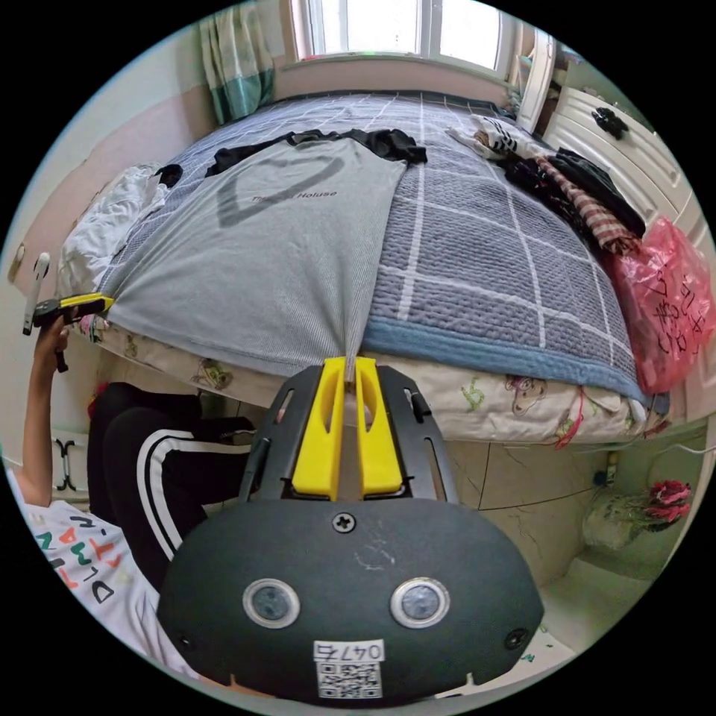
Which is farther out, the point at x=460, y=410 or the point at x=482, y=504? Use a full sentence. As for the point at x=460, y=410 and the point at x=482, y=504, the farther away is the point at x=482, y=504.
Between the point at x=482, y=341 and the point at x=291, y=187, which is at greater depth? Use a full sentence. In terms of distance to the camera, between the point at x=482, y=341 and the point at x=291, y=187 the larger belongs to the point at x=291, y=187.
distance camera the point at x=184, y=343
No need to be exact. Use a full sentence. The camera is separated from the point at x=184, y=343 by 9 in.
